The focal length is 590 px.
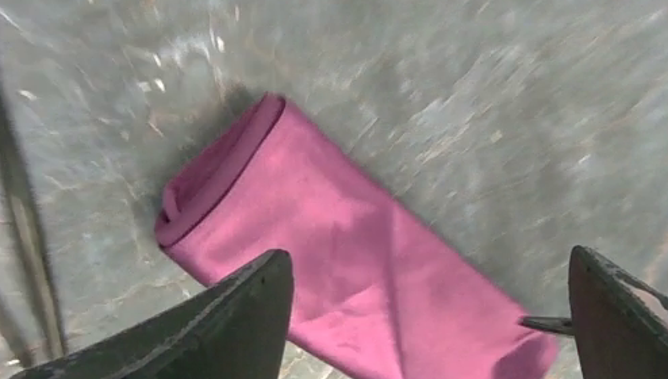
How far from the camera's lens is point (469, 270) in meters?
0.333

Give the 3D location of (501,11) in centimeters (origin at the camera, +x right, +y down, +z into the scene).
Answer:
(9.6, -10.2, 32.4)

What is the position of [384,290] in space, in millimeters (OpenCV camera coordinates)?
(27, 52, 302)

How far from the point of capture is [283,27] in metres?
0.277

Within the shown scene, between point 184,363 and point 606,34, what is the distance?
359 millimetres

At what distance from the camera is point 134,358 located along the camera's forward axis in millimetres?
88

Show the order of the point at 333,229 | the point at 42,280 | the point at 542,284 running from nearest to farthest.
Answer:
the point at 42,280 < the point at 333,229 < the point at 542,284

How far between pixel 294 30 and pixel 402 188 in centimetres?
10.0

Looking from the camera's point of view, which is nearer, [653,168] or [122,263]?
[122,263]

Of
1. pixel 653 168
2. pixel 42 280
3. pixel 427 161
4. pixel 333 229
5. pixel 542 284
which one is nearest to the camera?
pixel 42 280

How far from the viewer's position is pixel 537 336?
352mm

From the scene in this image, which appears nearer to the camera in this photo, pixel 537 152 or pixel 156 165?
pixel 156 165

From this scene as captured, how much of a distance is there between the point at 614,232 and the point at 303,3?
274 mm

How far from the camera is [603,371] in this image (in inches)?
4.40

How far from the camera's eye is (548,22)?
34.0cm

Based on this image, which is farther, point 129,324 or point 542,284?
point 542,284

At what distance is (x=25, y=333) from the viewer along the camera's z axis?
0.849ft

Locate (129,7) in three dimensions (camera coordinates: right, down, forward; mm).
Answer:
(-81, -73, 251)

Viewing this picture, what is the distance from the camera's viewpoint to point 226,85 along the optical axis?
0.272m

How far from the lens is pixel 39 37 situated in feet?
0.794

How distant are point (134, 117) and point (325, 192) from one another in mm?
86

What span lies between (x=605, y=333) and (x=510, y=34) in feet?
0.834

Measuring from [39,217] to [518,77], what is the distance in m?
0.252
